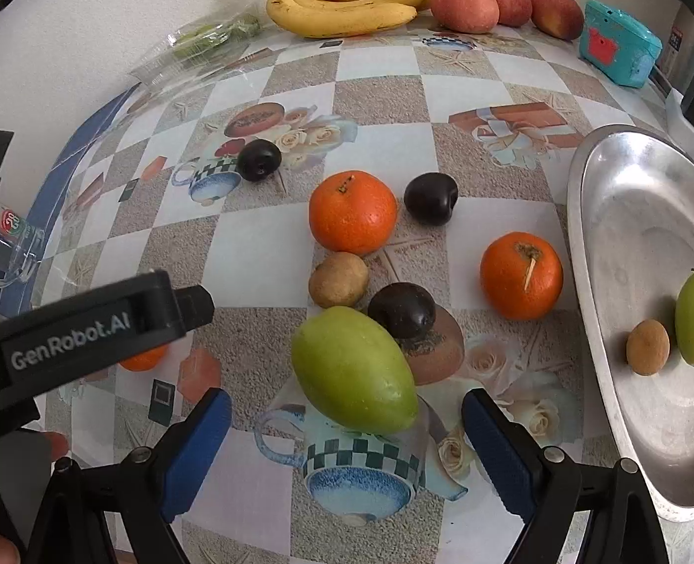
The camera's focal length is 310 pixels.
How far apart are pixel 328,123 and pixel 196,125 in real space, point to point?
Answer:
134 mm
I want to know how far pixel 328,123 is from the camera.
Answer:
187 mm
Please report the distance between the lens and pixel 404,58.
Answer:
205 mm
From where this photo was taken, how far away is pixel 367,128?
Answer:
178 mm
How much distance separates the camera from pixel 196,125?
Answer:
228 mm
